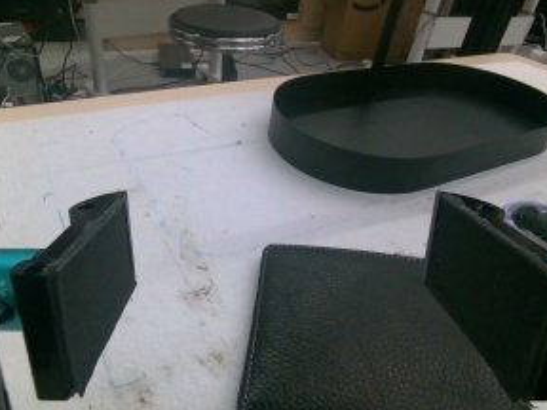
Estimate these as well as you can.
From the wallet @ (371,350) to the spot at (143,188) it is 6.8 inches.
Seen from the camera, the wallet @ (371,350) lies at a depth of 7.2 inches.
The actual distance between the black oval tray @ (411,128) and the spot at (333,338) is close to 10.6 inches.
When the black oval tray @ (411,128) and the spot at (320,255) are compared by distance to the camera, the closer is the spot at (320,255).
The spot at (428,150) lies at a distance from the spot at (320,255) of about 7.5 inches.
Seen from the camera, the spot at (361,65) lies at a depth of 103.7 inches.
The distance from the spot at (293,8) to the spot at (361,65) is 24.3 inches.
Along the camera's viewing axis, the spot at (143,188) is 10.7 inches out.
